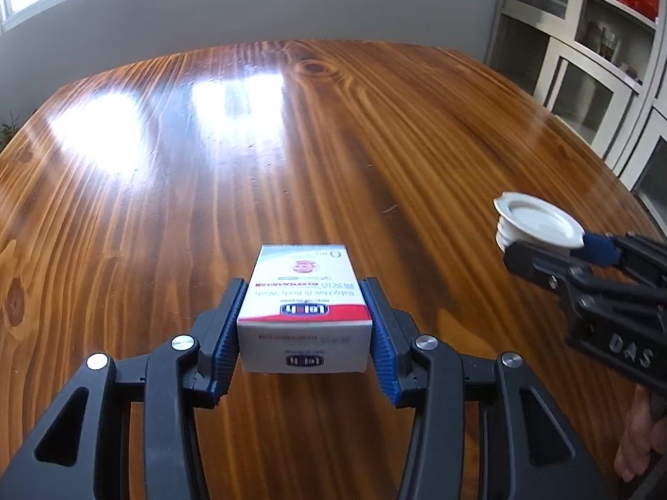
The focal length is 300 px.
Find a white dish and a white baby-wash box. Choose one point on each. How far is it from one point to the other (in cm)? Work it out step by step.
White dish: pixel (529, 214), depth ~ 14.3 cm
White baby-wash box: pixel (305, 319), depth ~ 9.5 cm
Offset in the image plane ~ 14.1 cm
Depth offset = 14.3 - 9.5 = 4.8 cm
Total distance = sqrt(offset in the image plane**2 + depth offset**2) = sqrt(14.1**2 + 4.8**2) = 14.9 cm
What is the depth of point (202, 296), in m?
0.16
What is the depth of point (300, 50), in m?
0.49
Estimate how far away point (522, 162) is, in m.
0.27
